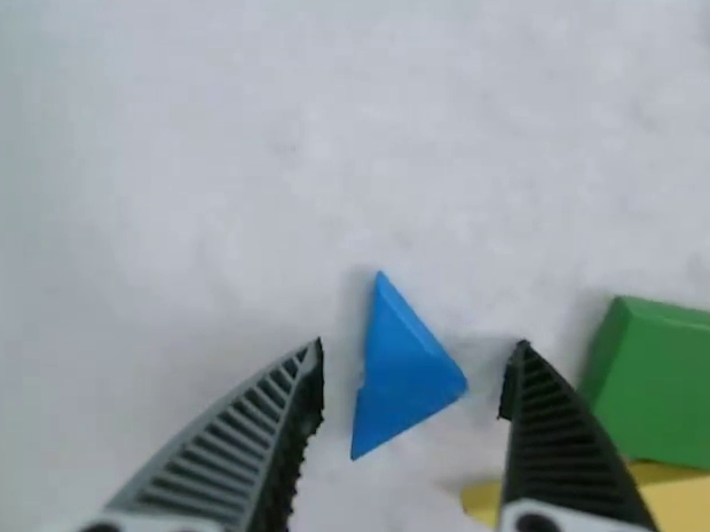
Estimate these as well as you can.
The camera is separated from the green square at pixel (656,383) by 11 cm.
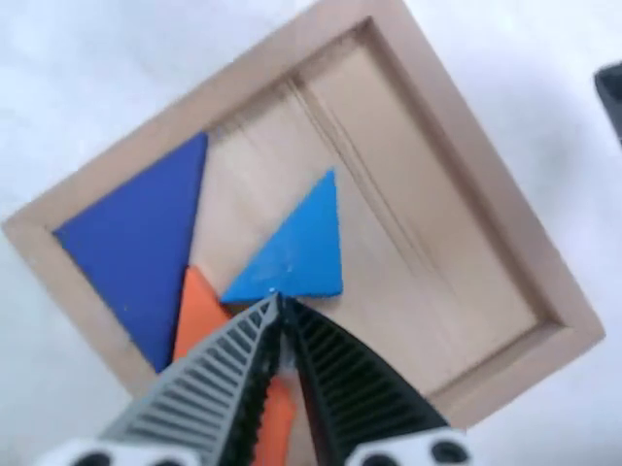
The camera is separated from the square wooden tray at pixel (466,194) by 13 cm.
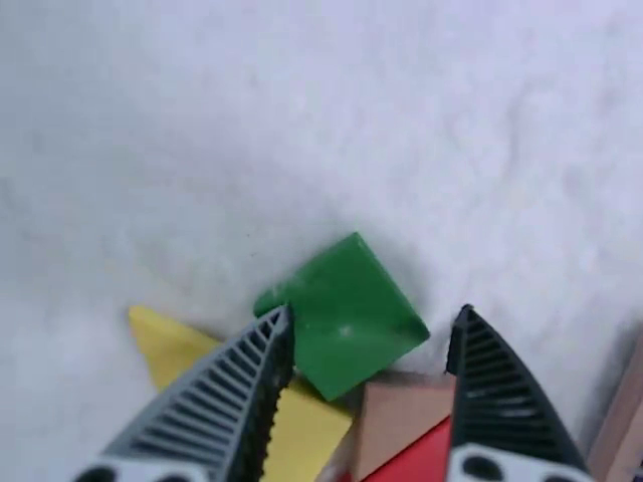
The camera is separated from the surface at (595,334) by 14 cm.
